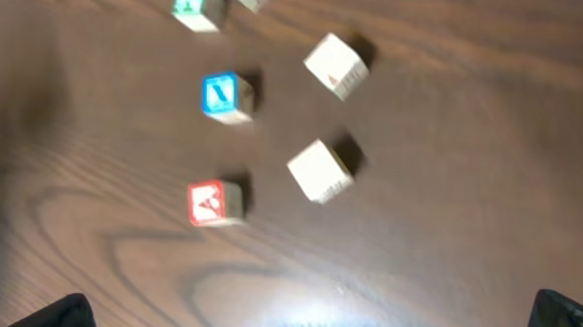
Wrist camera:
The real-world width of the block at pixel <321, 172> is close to 3.3 cm.
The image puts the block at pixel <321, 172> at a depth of 30.6 cm.
